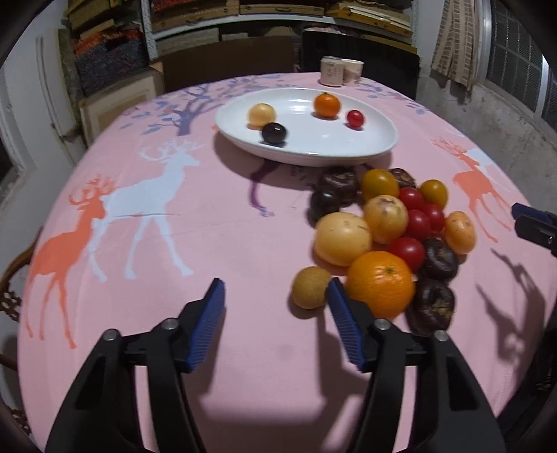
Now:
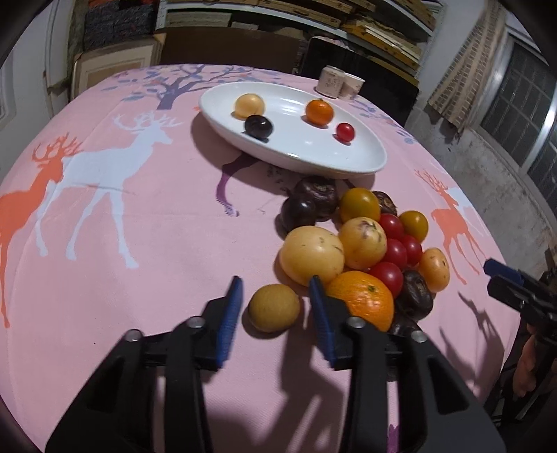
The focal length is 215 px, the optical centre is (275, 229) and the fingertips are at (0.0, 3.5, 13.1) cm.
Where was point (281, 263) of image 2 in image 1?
[315, 249]
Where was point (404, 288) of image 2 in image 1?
[427, 258]
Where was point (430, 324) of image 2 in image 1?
[464, 283]
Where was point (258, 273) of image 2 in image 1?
[296, 260]
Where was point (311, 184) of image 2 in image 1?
[331, 175]
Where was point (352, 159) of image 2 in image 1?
[367, 143]
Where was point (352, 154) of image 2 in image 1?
[366, 138]
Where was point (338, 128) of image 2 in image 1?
[348, 116]
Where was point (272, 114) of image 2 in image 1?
[284, 117]
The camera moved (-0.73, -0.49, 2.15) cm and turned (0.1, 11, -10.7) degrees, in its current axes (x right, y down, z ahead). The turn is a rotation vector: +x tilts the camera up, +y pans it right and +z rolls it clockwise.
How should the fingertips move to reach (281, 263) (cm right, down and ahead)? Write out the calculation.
In image 1: (315, 249)
Lens distortion: too large to triangulate
Depth: about 13.7 cm
Right of the camera = (x - centre x) * depth / focal length = (281 - 275) * 13.7 / 215 = 0.4 cm
Down from the camera = (y - centre y) * depth / focal length = (263 - 229) * 13.7 / 215 = 2.2 cm
Offset = (right, down, depth) - fingertips = (0.4, 2.2, 13.7) - (0.0, 3.5, 13.1) = (0.4, -1.3, 0.6) cm
Between the fingers? maybe
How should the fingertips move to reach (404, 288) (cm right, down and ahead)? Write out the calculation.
In image 1: (427, 258)
Lens distortion: too large to triangulate
Depth: about 13.7 cm
Right of the camera: about 9.8 cm
Down from the camera: about 4.5 cm
Offset = (right, down, depth) - fingertips = (9.8, 4.5, 13.7) - (0.0, 3.5, 13.1) = (9.8, 1.0, 0.6) cm
Between the fingers? no
